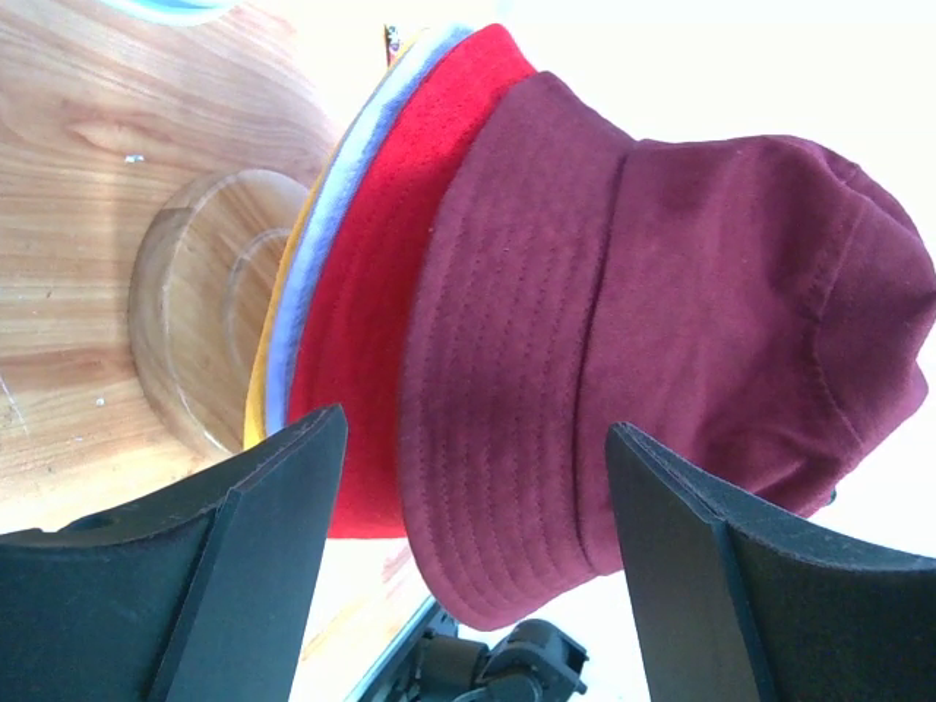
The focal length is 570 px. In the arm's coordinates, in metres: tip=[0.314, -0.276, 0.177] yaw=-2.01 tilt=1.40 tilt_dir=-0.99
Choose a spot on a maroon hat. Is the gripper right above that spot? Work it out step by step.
Maroon hat: at (723, 296)
Where the gripper would land: (26, 416)
Offset right in the picture ≈ 0.042 m
Offset up in the picture ≈ 0.041 m
Picture right, in the arm's axes = (cos(yaw), sin(yaw)) = (cos(-2.01), sin(-2.01)) = (-0.425, -0.905)
Picture up, in the arm's axes = (-sin(yaw), cos(yaw)) = (0.905, -0.425)
Move = offset right × picture right + offset up × picture up = 0.042 × (-0.425, -0.905) + 0.041 × (0.905, -0.425) = (0.019, -0.055) m
New position = tip + move = (0.314, -0.276) + (0.019, -0.055) = (0.333, -0.331) m
Length of the move = √(0.019² + (-0.055)²) = 0.058 m
Lined up (within 0.02 m)? 0.058 ≥ 0.02, so no
